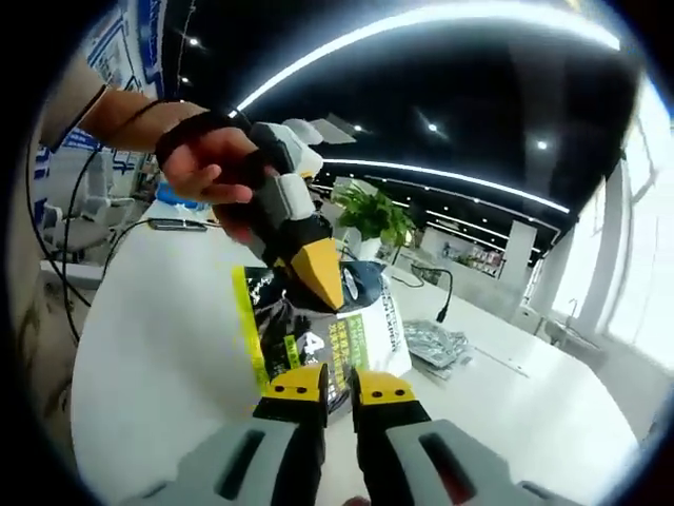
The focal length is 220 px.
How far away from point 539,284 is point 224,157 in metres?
6.01

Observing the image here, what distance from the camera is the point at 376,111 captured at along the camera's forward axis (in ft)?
9.68

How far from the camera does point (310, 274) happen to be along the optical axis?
0.15 meters

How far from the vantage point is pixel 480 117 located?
2052 millimetres

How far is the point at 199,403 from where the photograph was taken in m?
0.10

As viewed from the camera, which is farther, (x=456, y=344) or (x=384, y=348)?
(x=456, y=344)

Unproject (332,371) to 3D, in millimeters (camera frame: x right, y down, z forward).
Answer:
(-12, 79, 143)

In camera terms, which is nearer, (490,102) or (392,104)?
(490,102)

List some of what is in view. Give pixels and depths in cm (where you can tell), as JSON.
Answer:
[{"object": "silver foil pouch", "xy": [434, 343], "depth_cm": 32.0}, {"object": "phone", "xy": [179, 224], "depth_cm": 43.2}, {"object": "black cable", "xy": [440, 314]}, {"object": "potted plant", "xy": [369, 211], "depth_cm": 89.1}, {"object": "white table", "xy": [159, 357]}]

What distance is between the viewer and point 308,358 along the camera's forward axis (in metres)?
0.13

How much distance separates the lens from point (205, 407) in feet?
0.34

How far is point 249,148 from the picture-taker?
0.14m

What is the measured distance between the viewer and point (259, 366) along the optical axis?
11.2 cm

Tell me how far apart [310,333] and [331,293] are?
31 millimetres

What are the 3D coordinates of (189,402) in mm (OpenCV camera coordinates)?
(-109, 97, 99)

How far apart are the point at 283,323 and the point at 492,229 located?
5.74 meters

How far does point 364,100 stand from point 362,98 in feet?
0.17

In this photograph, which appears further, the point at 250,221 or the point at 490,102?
the point at 490,102
